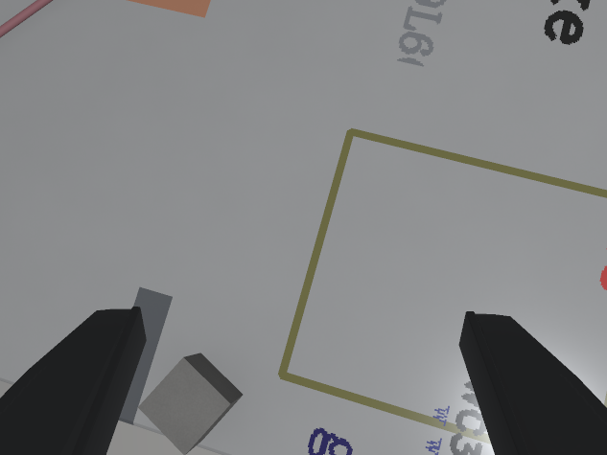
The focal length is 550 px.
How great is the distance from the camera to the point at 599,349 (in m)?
0.244

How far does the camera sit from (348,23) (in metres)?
0.278

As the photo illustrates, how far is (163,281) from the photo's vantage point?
26.4 cm

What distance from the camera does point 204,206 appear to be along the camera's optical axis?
269 mm

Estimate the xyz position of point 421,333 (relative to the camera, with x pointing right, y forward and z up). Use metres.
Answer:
(0.053, 0.251, -0.048)

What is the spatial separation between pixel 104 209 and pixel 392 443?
0.176 meters

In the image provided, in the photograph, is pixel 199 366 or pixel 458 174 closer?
pixel 199 366

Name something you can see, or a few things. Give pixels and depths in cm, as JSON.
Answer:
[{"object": "cube", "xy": [190, 401], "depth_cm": 22.7}]

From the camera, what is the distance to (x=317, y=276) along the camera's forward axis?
25.9cm

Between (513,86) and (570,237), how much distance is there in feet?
0.249

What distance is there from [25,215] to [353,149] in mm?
167

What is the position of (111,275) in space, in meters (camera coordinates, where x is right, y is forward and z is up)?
(-0.093, 0.267, -0.023)

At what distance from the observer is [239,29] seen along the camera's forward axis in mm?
282

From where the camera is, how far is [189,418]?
226mm

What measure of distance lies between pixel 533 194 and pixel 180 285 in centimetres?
17.1

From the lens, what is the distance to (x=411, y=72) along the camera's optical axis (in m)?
0.271

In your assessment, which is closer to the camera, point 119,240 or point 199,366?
point 199,366
